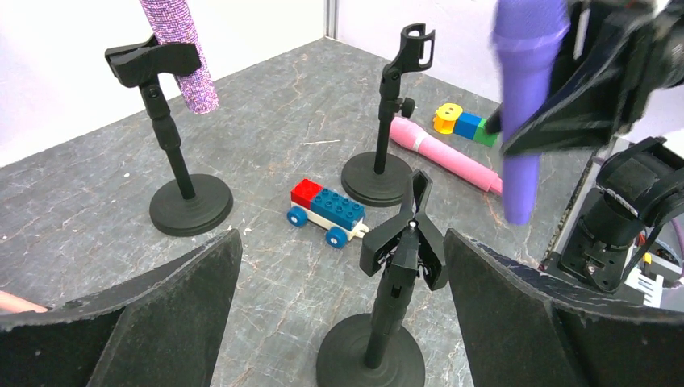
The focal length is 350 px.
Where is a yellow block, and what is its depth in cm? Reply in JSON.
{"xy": [449, 110], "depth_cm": 65.6}
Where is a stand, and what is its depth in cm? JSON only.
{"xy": [191, 205], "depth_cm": 46.9}
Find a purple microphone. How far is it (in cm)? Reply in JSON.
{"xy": [533, 23], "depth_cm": 23.0}
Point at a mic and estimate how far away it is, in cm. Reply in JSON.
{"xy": [198, 86], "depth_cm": 37.9}
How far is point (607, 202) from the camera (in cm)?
45.3
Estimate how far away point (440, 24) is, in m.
0.77
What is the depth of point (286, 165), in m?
0.57
